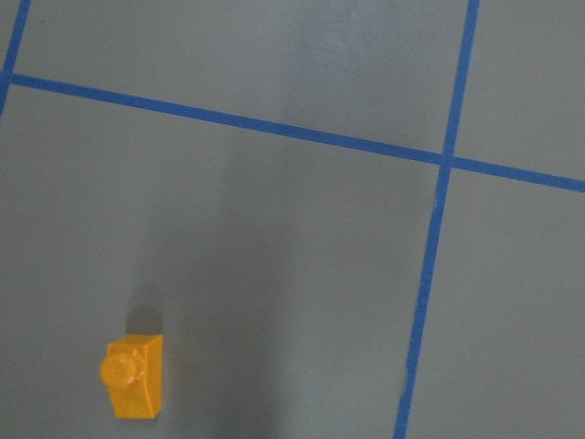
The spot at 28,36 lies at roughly 38.2 centimetres from the camera.
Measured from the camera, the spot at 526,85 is 37.4 centimetres away.
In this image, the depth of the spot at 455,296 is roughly 36.2 centimetres.
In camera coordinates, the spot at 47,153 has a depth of 37.4 centimetres.
